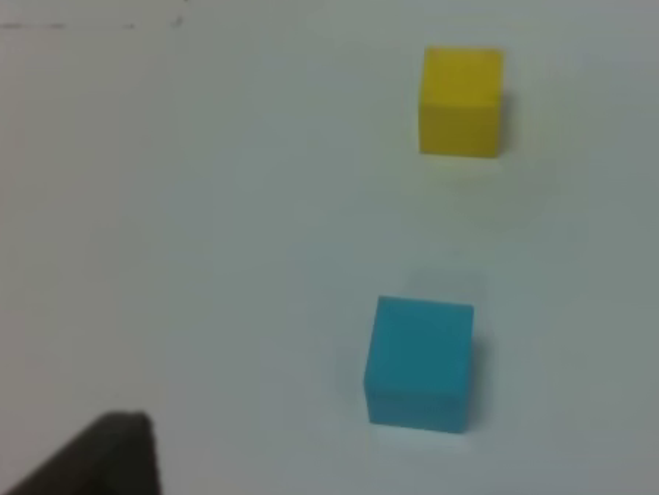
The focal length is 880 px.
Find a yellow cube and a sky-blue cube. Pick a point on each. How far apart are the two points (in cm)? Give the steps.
Yellow cube: at (460, 103), depth ≈ 42.9 cm
Sky-blue cube: at (419, 365), depth ≈ 34.1 cm
Gap in the image plane ≈ 11.5 cm
Depth gap = 42.9 − 34.1 = 8.8 cm
Total distance = √(gap in the image plane² + depth gap²) = √(11.5² + 8.8²) = 14.5 cm
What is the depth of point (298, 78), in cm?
49.4
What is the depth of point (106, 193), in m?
0.446
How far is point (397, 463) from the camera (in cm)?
35.6
